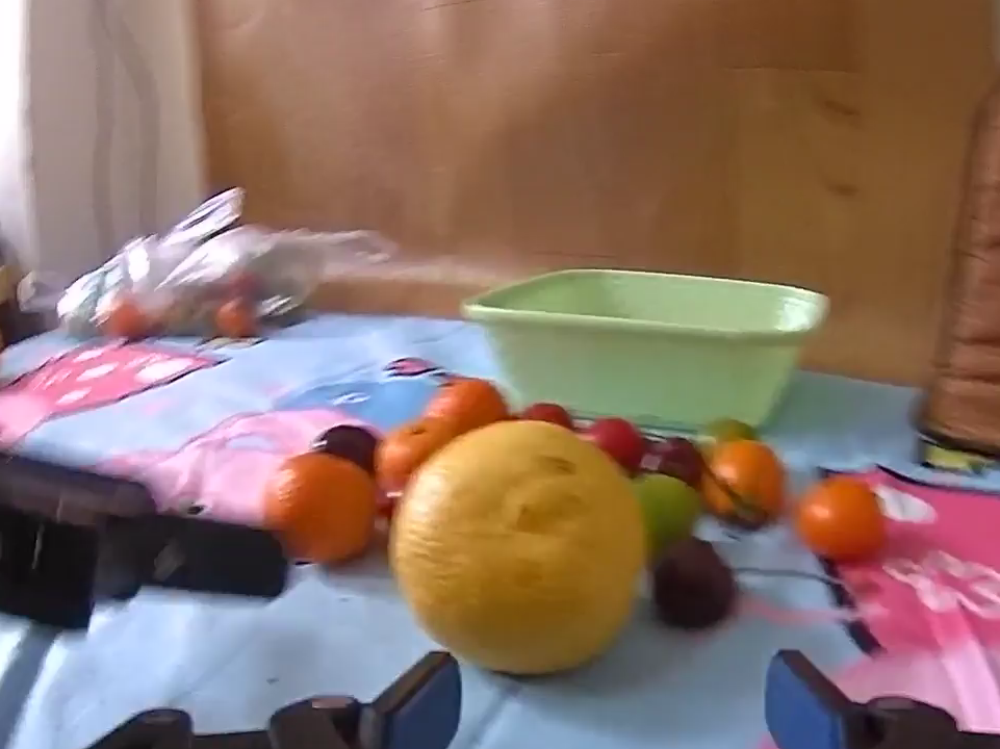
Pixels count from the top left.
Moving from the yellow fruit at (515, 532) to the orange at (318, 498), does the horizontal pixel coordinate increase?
No.
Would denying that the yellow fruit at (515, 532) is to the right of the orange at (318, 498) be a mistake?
Yes.
